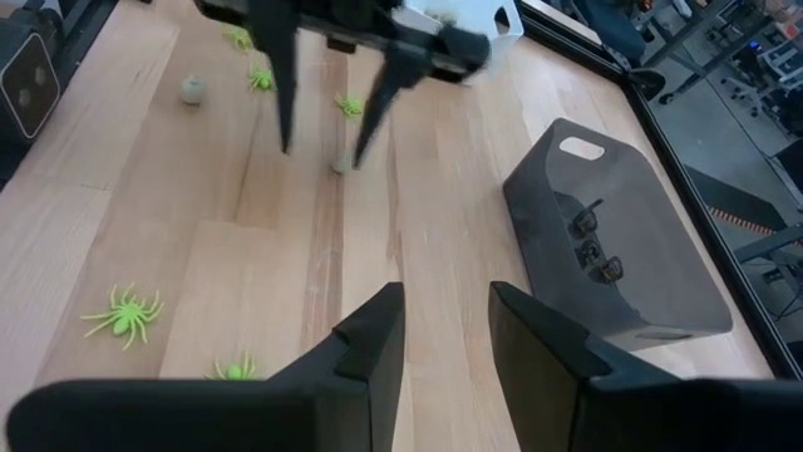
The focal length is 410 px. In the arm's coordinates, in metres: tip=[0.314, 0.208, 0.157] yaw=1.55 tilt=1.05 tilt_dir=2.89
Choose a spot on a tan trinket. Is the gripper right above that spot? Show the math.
Tan trinket: pixel (339, 163)
Going straight down, the gripper lands at: (318, 418)
Offset right in the picture ≈ -0.010 m (measured parallel to the ground, though from here the point appears right of the landing spot)
Offset up in the picture ≈ 0.188 m
Picture right, in the arm's axes = (cos(yaw), sin(yaw)) = (cos(1.55), sin(1.55)) = (0.021, 1.000)
Picture up, in the arm's axes = (-sin(yaw), cos(yaw)) = (-1.000, 0.021)
Move = offset right * picture right + offset up * picture up = -0.010 * (0.021, 1.000) + 0.188 * (-1.000, 0.021) = (-0.188, -0.006) m
Goal = tip + move = (0.314, 0.208) + (-0.188, -0.006) = (0.126, 0.202) m
Distance to move = sqrt((-0.188)^2 + (-0.006)^2) = 0.188 m
Lined up (within 0.02 m)? 0.188 >= 0.02, so no
